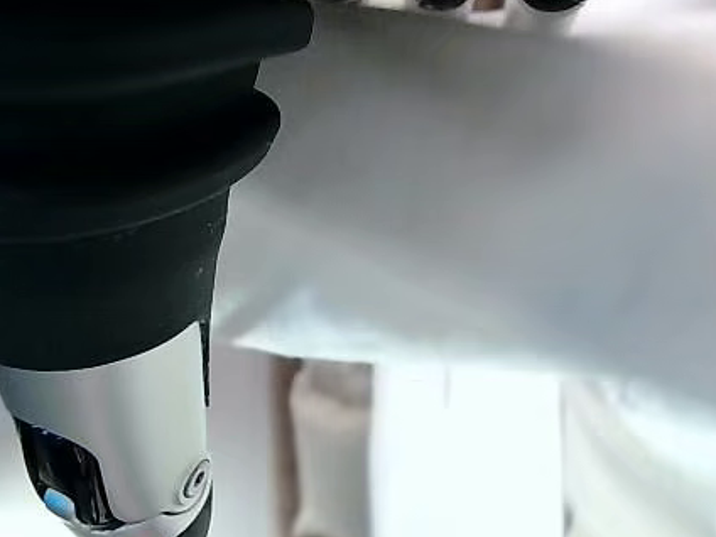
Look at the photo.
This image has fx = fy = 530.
Q: depth of the spot at pixel 500,139
Use m.
A: 0.113
Q: How far does the spot at pixel 694,154 lie from the point of view of this shot in m?
A: 0.106
Q: Give the depth of the spot at pixel 173,222 relative to the camera. Use m.
A: 0.069
Q: If I'm looking through this camera, how far away is the spot at pixel 591,103 in m?
A: 0.110
Q: Farther one, the spot at pixel 539,161 or the spot at pixel 122,265?
A: spot at pixel 539,161
